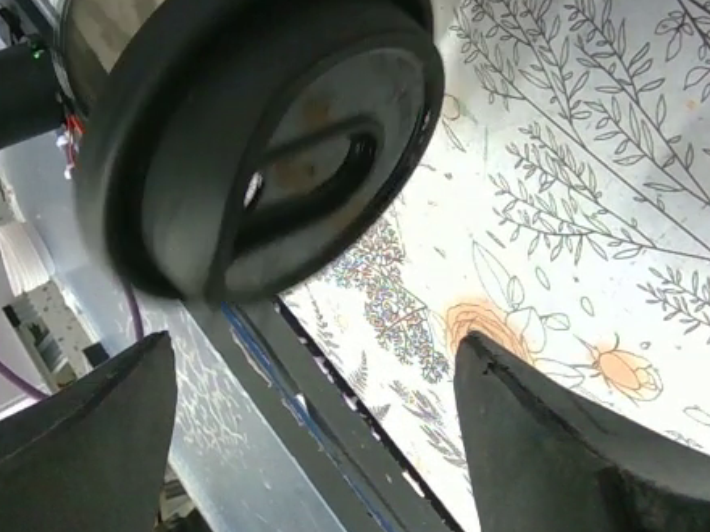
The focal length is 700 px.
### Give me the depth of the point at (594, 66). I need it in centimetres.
16.5 cm

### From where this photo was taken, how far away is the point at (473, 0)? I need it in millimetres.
183 mm

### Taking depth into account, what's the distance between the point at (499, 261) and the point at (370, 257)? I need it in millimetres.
70 mm

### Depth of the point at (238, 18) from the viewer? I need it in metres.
0.120 m

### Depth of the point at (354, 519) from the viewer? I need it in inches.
16.4 in

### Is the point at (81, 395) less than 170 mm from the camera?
Yep

